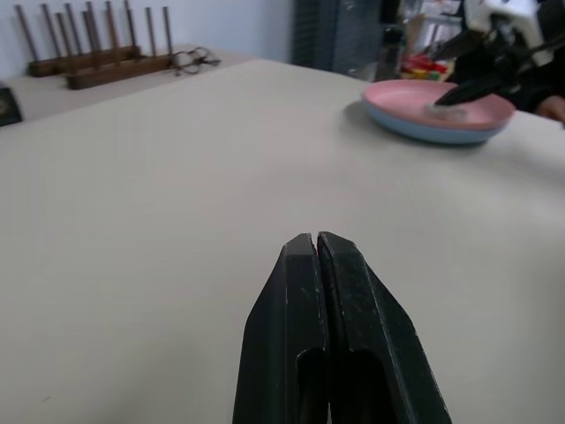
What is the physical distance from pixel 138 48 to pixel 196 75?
0.523 ft

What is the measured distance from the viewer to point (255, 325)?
65mm

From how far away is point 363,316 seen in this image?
6.3cm

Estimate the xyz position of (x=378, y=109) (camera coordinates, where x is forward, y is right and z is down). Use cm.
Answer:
(41.8, 11.4, -12.8)

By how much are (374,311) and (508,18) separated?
0.427 m

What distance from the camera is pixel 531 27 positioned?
0.350 meters

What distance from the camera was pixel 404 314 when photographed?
0.067 metres

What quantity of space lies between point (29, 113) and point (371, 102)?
443 mm

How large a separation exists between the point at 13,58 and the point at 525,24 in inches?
28.00

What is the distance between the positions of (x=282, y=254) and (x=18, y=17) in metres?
0.693

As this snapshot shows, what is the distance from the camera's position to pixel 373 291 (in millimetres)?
69

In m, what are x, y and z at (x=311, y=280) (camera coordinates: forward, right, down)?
(0.071, 0.006, 0.013)

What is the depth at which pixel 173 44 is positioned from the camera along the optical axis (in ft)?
2.599

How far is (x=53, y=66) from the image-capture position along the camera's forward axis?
22.21 inches

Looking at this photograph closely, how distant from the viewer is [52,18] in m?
0.569

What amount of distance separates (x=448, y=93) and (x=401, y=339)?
0.481m

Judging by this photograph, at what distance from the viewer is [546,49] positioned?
35.2 cm

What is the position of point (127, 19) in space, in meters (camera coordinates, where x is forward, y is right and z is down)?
(0.663, -0.304, -0.379)
